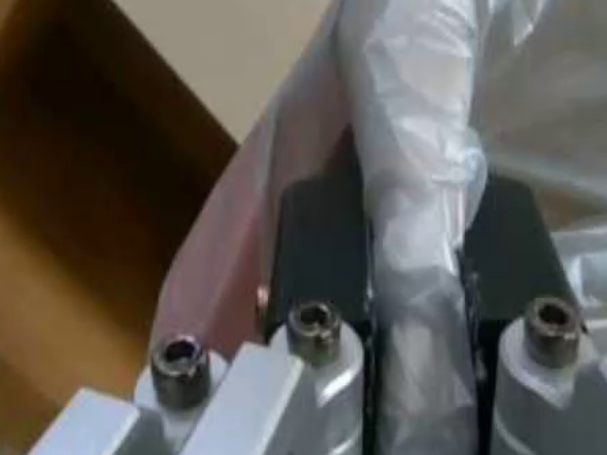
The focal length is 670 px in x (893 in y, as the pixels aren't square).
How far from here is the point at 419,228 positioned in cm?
10.6

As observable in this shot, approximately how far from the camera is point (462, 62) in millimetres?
110

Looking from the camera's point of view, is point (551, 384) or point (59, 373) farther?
point (59, 373)

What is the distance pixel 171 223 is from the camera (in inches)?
26.14

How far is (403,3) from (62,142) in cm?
53.3

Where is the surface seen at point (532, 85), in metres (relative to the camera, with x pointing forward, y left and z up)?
(0.140, -0.049, 0.023)

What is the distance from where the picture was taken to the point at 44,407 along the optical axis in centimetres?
47.8

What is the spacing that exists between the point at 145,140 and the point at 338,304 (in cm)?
61.9

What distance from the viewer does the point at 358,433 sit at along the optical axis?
96 mm

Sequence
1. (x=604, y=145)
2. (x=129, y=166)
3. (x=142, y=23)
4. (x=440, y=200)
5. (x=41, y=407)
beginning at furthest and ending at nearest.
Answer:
(x=129, y=166), (x=41, y=407), (x=142, y=23), (x=604, y=145), (x=440, y=200)

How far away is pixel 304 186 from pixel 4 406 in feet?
1.41

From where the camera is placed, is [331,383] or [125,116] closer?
[331,383]

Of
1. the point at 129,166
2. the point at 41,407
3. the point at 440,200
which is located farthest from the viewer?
the point at 129,166

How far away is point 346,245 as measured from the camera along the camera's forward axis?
0.11m

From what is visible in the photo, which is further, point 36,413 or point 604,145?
point 36,413

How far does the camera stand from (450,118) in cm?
10.9

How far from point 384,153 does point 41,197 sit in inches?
19.44

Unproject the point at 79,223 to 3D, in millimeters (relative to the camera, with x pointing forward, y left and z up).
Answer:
(569, 185, 3)

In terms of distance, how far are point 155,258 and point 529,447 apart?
55.8 cm

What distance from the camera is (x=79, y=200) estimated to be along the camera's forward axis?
1.903ft

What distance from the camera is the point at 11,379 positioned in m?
0.47

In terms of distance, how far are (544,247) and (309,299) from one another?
3.8cm

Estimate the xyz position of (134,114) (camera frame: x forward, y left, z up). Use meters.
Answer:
(0.694, 0.172, 0.088)
